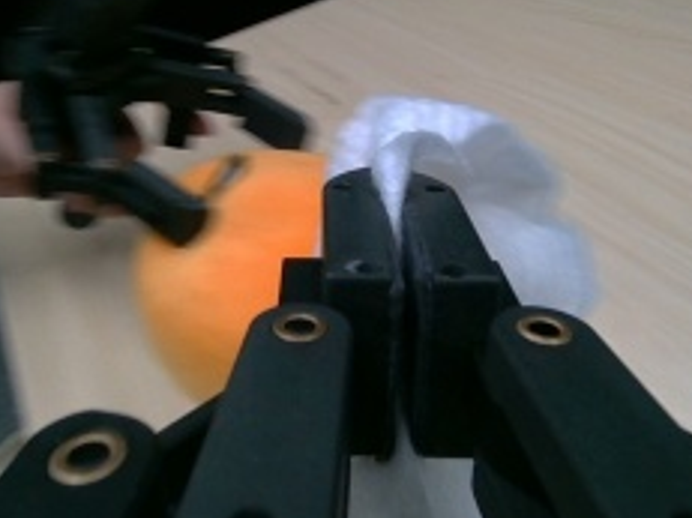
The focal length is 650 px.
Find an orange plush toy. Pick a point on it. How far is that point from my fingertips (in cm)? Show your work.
Where the fingertips would meet: pixel (367, 223), depth ≈ 11.2 cm
Orange plush toy: pixel (208, 282), depth ≈ 24.0 cm
Forward = object depth - fingertip depth = 24.0 - 11.2 = 12.8 cm
Right of the fingertips ≈ -4.8 cm
Down from the fingertips ≈ 3.1 cm
Straight-line distance = √(forward² + right² + down²) = √(12.8² + (-4.8)² + 3.1²) = 14.0 cm
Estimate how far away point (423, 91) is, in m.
0.490
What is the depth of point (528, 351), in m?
0.067
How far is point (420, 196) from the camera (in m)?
0.095
